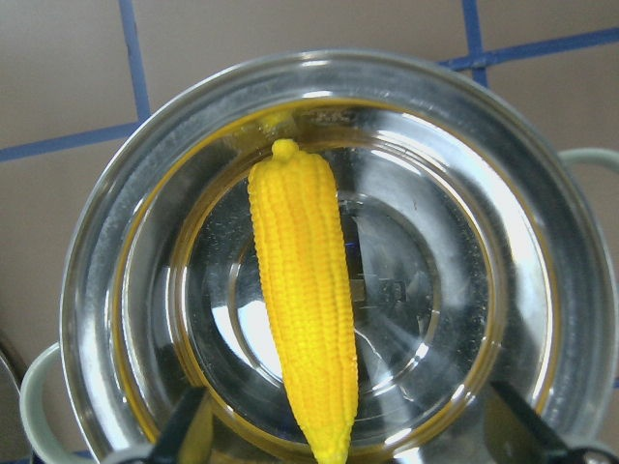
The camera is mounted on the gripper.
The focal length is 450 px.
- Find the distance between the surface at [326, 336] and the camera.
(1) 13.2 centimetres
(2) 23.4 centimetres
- (2) 23.4 centimetres
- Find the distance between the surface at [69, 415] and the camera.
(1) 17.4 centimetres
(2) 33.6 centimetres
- (2) 33.6 centimetres
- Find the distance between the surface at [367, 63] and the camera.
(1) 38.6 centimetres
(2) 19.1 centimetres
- (2) 19.1 centimetres
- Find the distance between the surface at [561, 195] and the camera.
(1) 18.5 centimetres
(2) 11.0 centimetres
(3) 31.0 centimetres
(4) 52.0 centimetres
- (1) 18.5 centimetres
